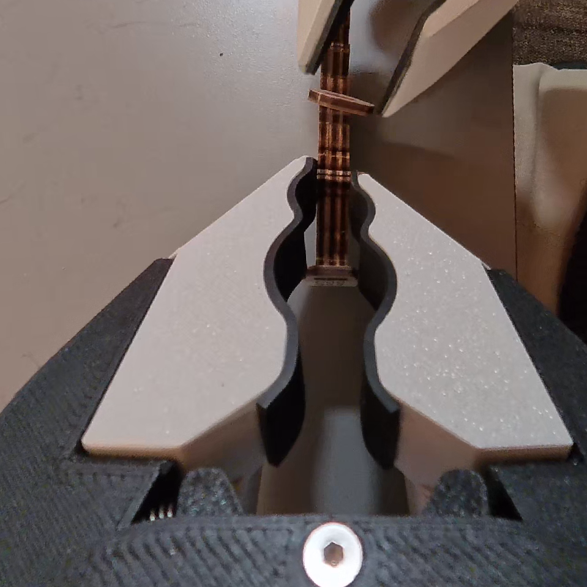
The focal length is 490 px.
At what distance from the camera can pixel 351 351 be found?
160 mm

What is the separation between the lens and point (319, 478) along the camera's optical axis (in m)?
0.15

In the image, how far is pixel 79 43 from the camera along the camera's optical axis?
185mm

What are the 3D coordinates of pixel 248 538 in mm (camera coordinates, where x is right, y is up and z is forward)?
(-4, -25, 57)

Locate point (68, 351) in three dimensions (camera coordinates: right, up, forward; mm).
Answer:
(-35, -8, 84)

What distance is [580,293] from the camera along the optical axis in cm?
20.5

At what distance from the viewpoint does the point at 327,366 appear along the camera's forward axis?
159 millimetres

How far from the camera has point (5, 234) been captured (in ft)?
0.56

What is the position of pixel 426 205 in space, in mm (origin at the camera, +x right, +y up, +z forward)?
(48, 32, 168)

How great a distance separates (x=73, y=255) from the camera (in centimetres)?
16.9

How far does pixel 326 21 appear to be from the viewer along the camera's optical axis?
120 mm

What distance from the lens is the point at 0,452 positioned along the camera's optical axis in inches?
2.80
